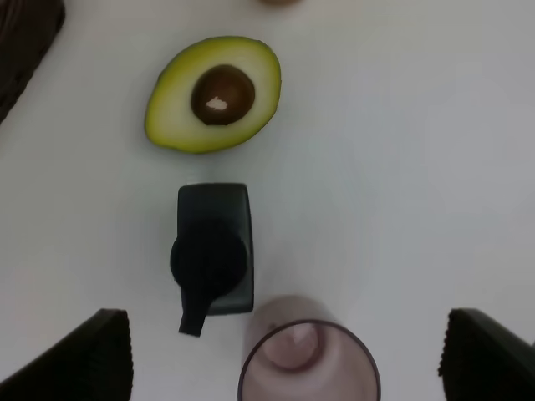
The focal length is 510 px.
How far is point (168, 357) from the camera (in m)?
0.33
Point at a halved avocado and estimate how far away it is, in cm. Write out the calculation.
Location: (213, 93)
Opposite edges: (152, 94), (279, 94)
Apparent size = 279 - 152 = 127 px
True size ≈ 7.5 cm
Depth = focal length × true size / apparent size = 510 × 7.5 / 127 = 30.1 cm
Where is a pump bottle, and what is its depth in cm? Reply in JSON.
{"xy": [213, 251], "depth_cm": 20.0}
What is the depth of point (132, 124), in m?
0.33
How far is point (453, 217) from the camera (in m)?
0.35
